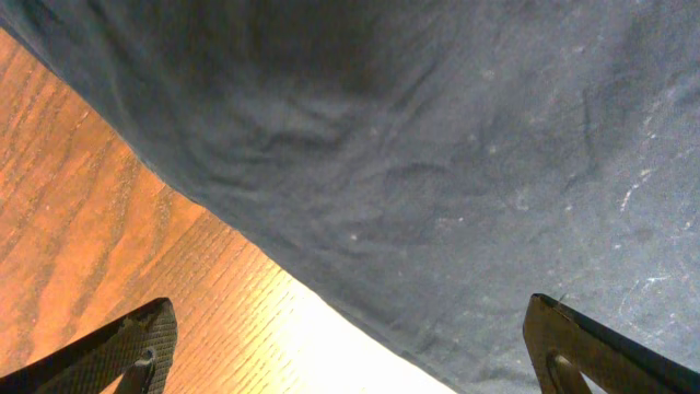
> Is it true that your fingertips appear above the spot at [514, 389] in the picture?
yes
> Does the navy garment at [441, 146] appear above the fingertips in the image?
yes
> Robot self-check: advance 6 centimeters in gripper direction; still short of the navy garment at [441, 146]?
yes
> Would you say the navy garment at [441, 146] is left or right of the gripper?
right
